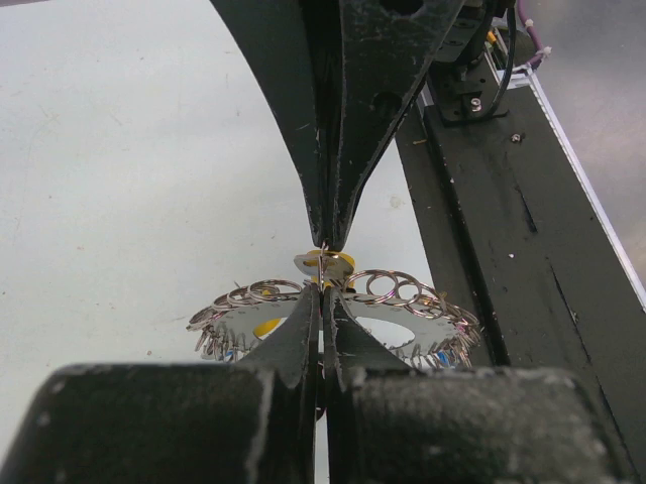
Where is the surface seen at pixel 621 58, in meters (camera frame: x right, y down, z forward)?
(0.333, -0.210, 0.442)

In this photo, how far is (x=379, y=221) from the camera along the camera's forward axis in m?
0.378

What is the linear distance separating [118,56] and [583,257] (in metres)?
0.572

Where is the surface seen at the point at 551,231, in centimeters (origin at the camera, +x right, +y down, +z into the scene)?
(20.5, -1.3, 35.7)

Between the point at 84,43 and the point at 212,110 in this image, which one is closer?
the point at 212,110

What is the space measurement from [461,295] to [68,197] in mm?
407

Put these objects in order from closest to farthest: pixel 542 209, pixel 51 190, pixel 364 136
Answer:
pixel 364 136, pixel 542 209, pixel 51 190

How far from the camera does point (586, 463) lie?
0.097ft

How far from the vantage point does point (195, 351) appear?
0.334 meters

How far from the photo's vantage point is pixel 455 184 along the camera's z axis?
387 mm

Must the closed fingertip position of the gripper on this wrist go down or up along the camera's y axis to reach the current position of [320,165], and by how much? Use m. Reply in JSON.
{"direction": "up", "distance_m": 0.043}

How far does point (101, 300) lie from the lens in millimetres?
359

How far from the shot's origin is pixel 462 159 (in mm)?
397

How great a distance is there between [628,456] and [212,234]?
0.376m

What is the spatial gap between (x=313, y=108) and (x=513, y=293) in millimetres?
291

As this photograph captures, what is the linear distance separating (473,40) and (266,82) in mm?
379

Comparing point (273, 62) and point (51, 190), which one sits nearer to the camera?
point (273, 62)

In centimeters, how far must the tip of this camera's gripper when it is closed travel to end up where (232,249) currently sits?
24.0

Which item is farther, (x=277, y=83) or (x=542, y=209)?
(x=542, y=209)

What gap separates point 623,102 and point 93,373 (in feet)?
1.754

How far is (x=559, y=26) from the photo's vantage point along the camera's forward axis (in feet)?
1.543

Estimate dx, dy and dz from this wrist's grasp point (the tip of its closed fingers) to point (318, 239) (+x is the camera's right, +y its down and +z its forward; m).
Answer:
(-0.001, -0.020, 0.010)

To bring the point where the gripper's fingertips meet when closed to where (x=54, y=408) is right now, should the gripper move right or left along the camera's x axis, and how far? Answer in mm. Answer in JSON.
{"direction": "left", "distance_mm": 21}

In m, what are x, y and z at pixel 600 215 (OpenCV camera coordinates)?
(0.254, -0.028, 0.362)

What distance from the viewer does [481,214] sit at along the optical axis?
0.370 meters

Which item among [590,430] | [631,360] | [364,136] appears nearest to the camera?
[590,430]

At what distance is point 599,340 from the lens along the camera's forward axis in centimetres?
31.3
